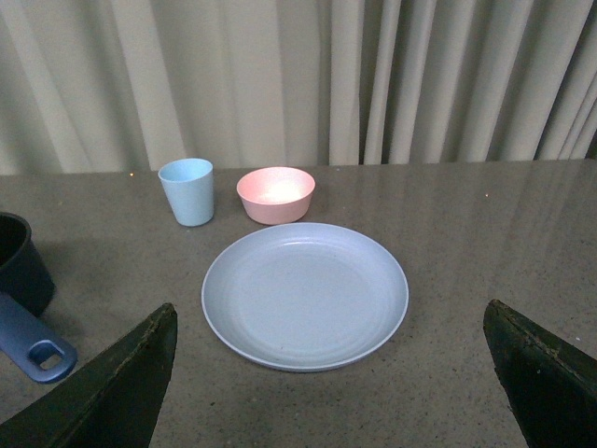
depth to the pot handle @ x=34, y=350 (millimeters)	267
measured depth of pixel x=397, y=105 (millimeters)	672
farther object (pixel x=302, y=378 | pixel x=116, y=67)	pixel x=116, y=67
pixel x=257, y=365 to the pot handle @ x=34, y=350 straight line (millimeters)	181
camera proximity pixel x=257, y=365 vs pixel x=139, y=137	pixel x=257, y=365
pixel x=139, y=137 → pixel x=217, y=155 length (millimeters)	152
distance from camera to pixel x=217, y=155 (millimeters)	744
